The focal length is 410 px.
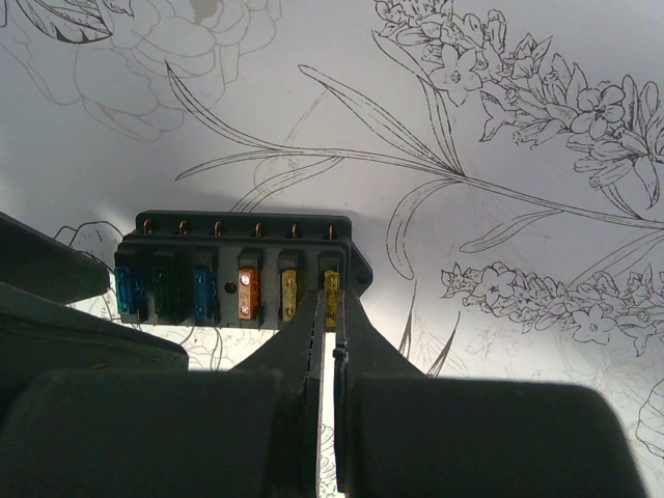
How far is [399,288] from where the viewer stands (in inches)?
7.41

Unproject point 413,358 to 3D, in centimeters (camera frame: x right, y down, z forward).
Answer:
(3.8, 5.1, 19.6)

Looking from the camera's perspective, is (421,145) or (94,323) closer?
(94,323)

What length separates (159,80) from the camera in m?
0.170

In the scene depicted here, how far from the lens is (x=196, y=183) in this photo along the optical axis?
0.590ft

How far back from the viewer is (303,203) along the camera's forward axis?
181 mm

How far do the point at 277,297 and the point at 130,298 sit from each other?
5.7cm

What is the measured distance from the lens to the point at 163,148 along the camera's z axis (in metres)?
0.177

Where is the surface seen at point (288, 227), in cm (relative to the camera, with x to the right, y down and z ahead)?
(-1.9, -1.0, 17.2)

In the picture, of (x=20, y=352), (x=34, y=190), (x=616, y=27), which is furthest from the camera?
(x=34, y=190)

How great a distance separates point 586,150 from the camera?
171 mm

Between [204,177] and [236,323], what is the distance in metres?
0.065

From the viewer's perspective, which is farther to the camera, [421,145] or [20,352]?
[421,145]

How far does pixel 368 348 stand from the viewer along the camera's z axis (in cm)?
9.1

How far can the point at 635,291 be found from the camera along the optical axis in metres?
0.185

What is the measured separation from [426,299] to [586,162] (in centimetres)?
9.0

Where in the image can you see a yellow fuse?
(332, 288)

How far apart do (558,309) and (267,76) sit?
0.547ft
